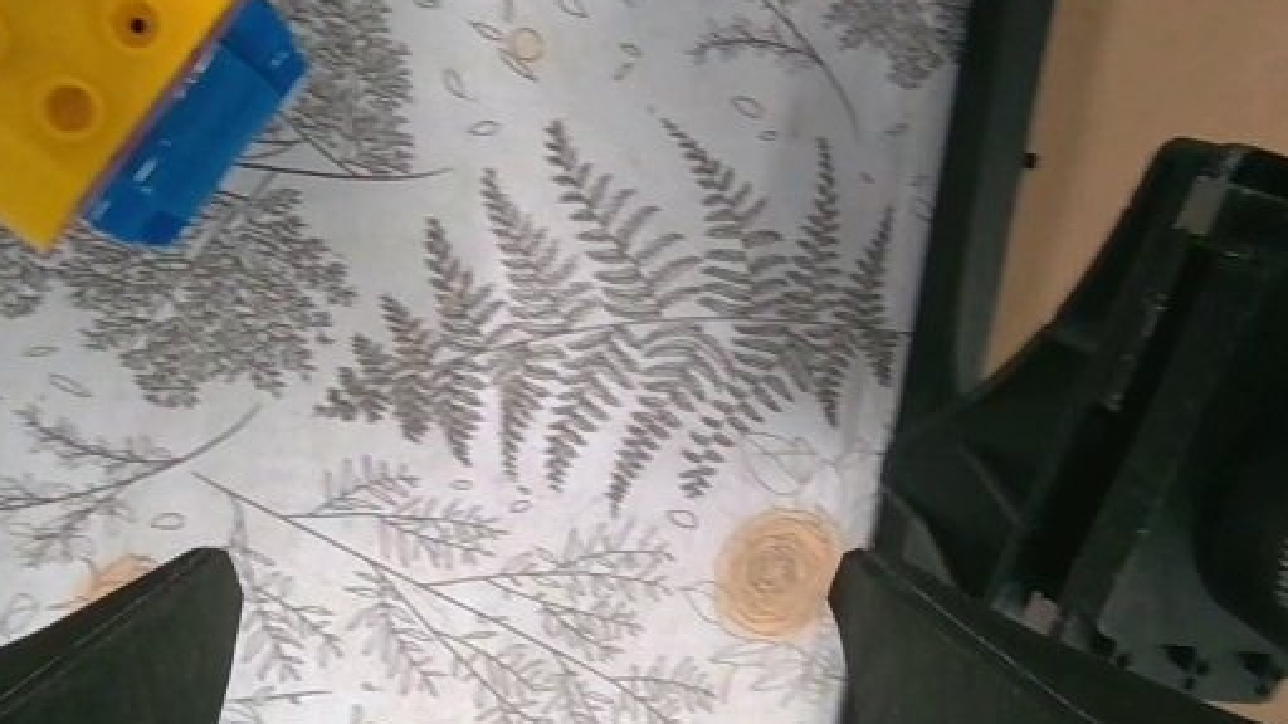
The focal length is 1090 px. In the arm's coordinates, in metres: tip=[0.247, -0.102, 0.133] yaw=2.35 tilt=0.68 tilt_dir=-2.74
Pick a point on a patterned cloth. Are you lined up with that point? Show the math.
Patterned cloth: pixel (496, 368)
Where the gripper would land if lowered vertically: (406, 382)
Offset right in the picture ≈ 0.023 m
Offset up in the picture ≈ 0.002 m
Picture right, in the arm's axes = (cos(yaw), sin(yaw)) = (cos(2.35), sin(2.35)) = (-0.703, 0.711)
Picture up, in the arm's axes = (-sin(yaw), cos(yaw)) = (-0.711, -0.703)
Move = offset right × picture right + offset up × picture up = 0.023 × (-0.703, 0.711) + 0.002 × (-0.711, -0.703) = (-0.018, 0.015) m
Goal = tip + move = (0.247, -0.102) + (-0.018, 0.015) = (0.229, -0.087) m
Distance to move = √((-0.018)² + 0.015²) = 0.023 m
Lined up (within 0.02 m)? 0.023 ≥ 0.02, so no
